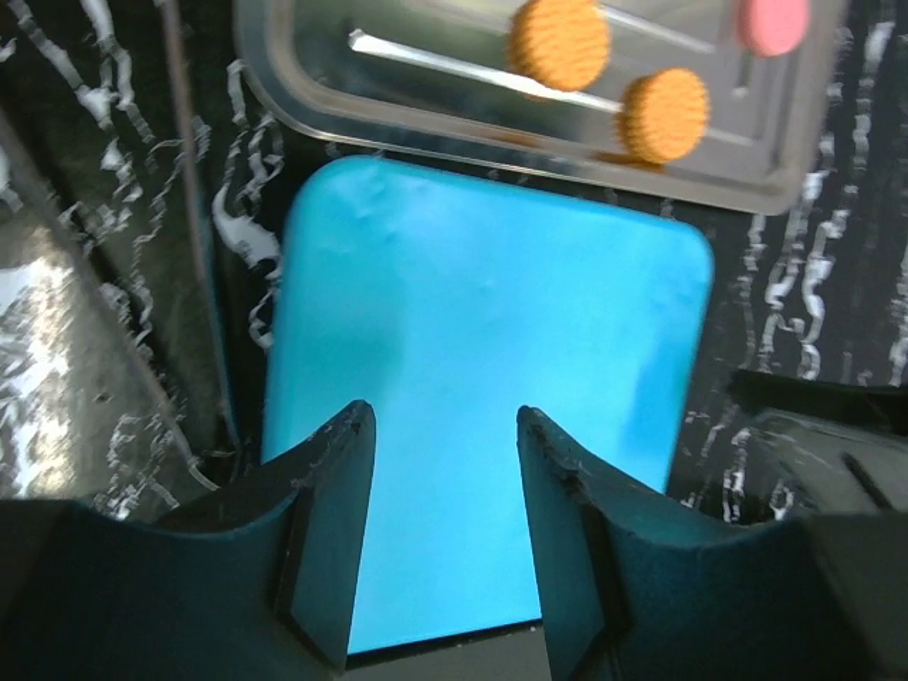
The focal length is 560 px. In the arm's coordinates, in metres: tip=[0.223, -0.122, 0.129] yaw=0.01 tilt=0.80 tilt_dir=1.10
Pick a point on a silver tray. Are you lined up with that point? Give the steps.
Silver tray: at (386, 74)
Going straight down, the gripper lands at: (384, 375)
Gap right in the picture ≈ 0.022 m
Gap up in the picture ≈ 0.120 m
Picture right, in the arm's axes = (cos(yaw), sin(yaw)) = (cos(0.01), sin(0.01)) = (1.000, 0.010)
Picture up, in the arm's axes = (-sin(yaw), cos(yaw)) = (-0.010, 1.000)
Move = gap right * picture right + gap up * picture up = 0.022 * (1.000, 0.010) + 0.120 * (-0.010, 1.000) = (0.021, 0.120) m
New position = tip + move = (0.223, -0.122) + (0.021, 0.120) = (0.244, -0.002) m
Length of the move = sqrt(0.021^2 + 0.120^2) = 0.122 m
Lined up (within 0.02 m)? 0.122 >= 0.02, so no
